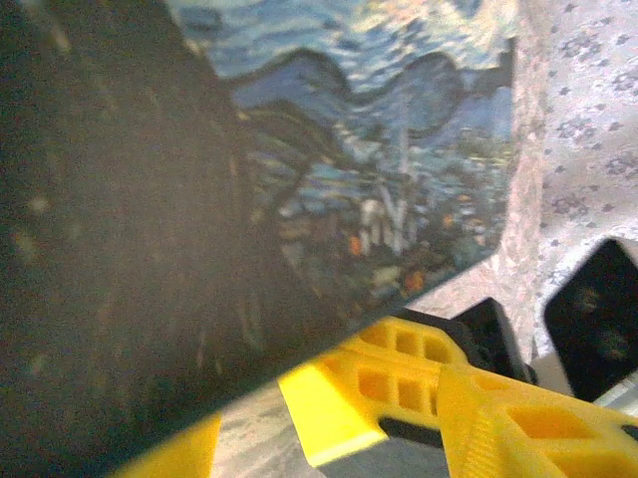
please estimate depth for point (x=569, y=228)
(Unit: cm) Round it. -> 61
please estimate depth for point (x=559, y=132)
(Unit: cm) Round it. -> 60
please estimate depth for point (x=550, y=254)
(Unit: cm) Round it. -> 63
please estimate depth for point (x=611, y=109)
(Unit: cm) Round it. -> 55
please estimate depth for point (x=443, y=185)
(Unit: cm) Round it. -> 8
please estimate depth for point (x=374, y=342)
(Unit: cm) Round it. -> 14
